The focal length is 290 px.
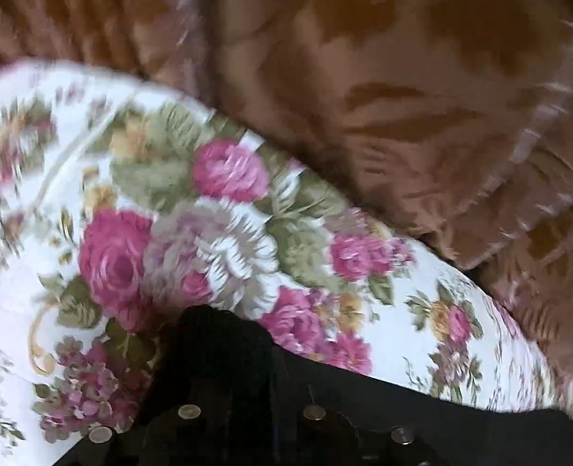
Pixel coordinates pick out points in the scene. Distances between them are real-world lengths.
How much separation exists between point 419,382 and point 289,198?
0.152 m

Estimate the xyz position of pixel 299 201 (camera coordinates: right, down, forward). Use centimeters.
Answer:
(0.9, -2.2, 19.9)

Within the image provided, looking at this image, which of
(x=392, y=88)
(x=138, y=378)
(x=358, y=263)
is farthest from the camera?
(x=358, y=263)

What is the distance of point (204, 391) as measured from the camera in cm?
8.2

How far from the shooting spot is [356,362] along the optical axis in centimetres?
14.8

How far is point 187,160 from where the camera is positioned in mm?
172

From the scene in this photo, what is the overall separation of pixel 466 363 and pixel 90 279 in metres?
0.266

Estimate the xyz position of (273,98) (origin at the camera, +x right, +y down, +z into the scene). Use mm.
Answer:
(-7, -94, 184)

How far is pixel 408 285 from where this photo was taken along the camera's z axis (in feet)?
0.649

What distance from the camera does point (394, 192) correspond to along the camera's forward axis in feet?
0.684

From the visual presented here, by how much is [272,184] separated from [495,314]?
267 millimetres

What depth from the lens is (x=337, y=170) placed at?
0.219 metres

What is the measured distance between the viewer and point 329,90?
158 millimetres

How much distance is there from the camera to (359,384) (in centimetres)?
13.3

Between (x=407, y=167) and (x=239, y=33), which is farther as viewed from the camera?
(x=407, y=167)

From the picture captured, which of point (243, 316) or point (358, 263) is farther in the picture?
point (358, 263)

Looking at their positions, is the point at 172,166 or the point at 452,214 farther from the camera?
the point at 452,214

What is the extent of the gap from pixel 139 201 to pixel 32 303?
3.21 inches

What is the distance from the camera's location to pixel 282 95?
0.588 feet

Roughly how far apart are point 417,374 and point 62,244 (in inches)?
8.90

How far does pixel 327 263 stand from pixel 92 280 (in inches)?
5.32

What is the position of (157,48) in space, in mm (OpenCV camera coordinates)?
(-81, -133, 155)

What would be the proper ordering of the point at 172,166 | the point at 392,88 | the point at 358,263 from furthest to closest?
the point at 358,263
the point at 172,166
the point at 392,88
